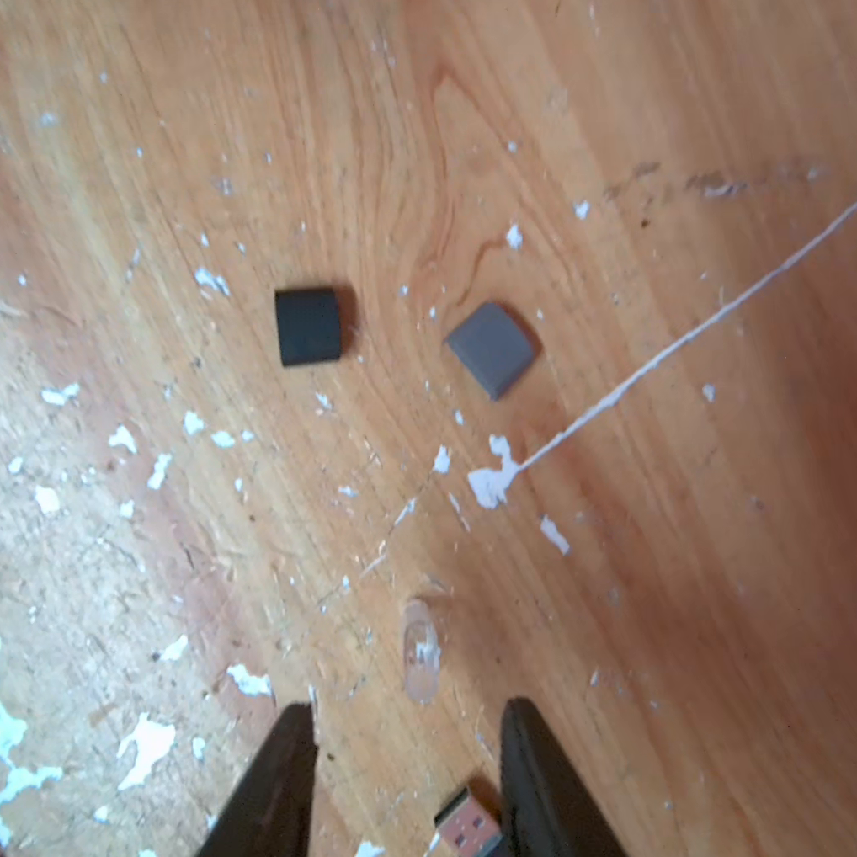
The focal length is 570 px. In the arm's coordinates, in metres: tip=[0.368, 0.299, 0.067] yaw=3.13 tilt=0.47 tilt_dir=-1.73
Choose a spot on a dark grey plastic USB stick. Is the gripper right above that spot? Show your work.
Dark grey plastic USB stick: pixel (471, 846)
Spot straight below the gripper: (399, 624)
Error right in the image ≈ 0.019 m
Error up in the image ≈ -0.051 m
Image right, in the arm's axes = (cos(yaw), sin(yaw)) = (cos(3.13), sin(3.13)) = (-1.000, 0.012)
Image up, in the arm's axes = (-sin(yaw), cos(yaw)) = (-0.012, -1.000)
Move = error right · image right + error up · image up = 0.019 · (-1.000, 0.012) + (-0.051) · (-0.012, -1.000) = (-0.018, 0.051) m
New position = tip + move = (0.368, 0.299) + (-0.018, 0.051) = (0.350, 0.350) m
Length of the move = √((-0.018)² + 0.051²) = 0.054 m
Lined up (within 0.02 m)? 0.054 ≥ 0.02, so no
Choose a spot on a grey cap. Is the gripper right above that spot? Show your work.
Grey cap: pixel (494, 348)
Spot straight below the gripper: (399, 624)
Error right in the image ≈ 0.022 m
Error up in the image ≈ 0.066 m
Image right, in the arm's axes = (cos(yaw), sin(yaw)) = (cos(3.13), sin(3.13)) = (-1.000, 0.012)
Image up, in the arm's axes = (-sin(yaw), cos(yaw)) = (-0.012, -1.000)
Move = error right · image right + error up · image up = 0.022 · (-1.000, 0.012) + 0.066 · (-0.012, -1.000) = (-0.023, -0.066) m
New position = tip + move = (0.368, 0.299) + (-0.023, -0.066) = (0.345, 0.233) m
Length of the move = √((-0.023)² + (-0.066)²) = 0.070 m
Lined up (within 0.02 m)? 0.070 ≥ 0.02, so no
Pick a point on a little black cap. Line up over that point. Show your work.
Little black cap: pixel (310, 325)
Spot straight below the gripper: (399, 624)
Error right in the image ≈ -0.023 m
Error up in the image ≈ 0.070 m
Image right, in the arm's axes = (cos(yaw), sin(yaw)) = (cos(3.13), sin(3.13)) = (-1.000, 0.012)
Image up, in the arm's axes = (-sin(yaw), cos(yaw)) = (-0.012, -1.000)
Move = error right · image right + error up · image up = -0.023 · (-1.000, 0.012) + 0.070 · (-0.012, -1.000) = (0.022, -0.070) m
New position = tip + move = (0.368, 0.299) + (0.022, -0.070) = (0.390, 0.229) m
Length of the move = √(0.022² + (-0.070)²) = 0.073 m
Already lined up (within 0.02 m)? 0.073 ≥ 0.02, so no
